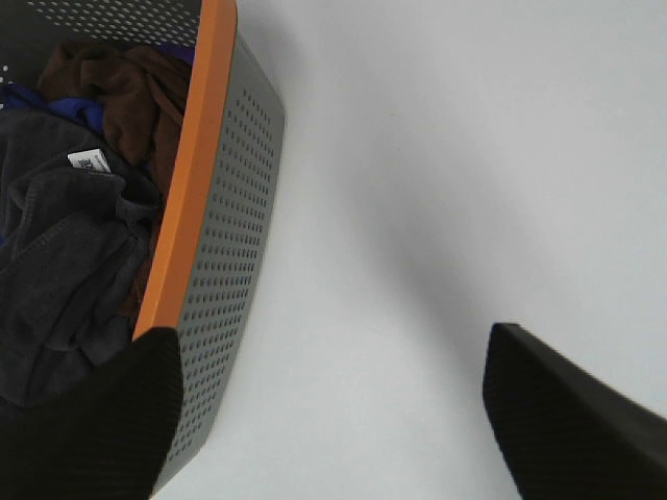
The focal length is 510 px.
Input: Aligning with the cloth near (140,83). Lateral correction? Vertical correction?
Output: 0.141 meters to the left, 0.035 meters up
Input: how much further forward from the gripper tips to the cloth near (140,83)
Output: 0.306 meters
